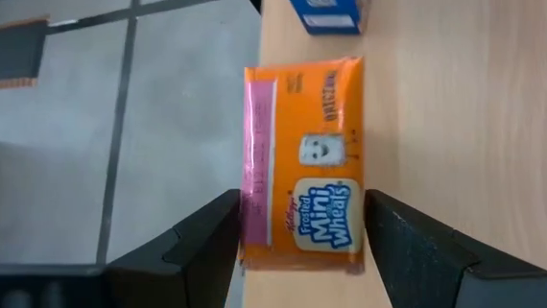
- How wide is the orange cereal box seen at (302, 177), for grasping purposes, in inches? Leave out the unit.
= 1.5
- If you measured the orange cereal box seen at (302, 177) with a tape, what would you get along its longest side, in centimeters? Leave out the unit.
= 6.4
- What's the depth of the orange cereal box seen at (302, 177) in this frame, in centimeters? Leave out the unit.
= 9.5
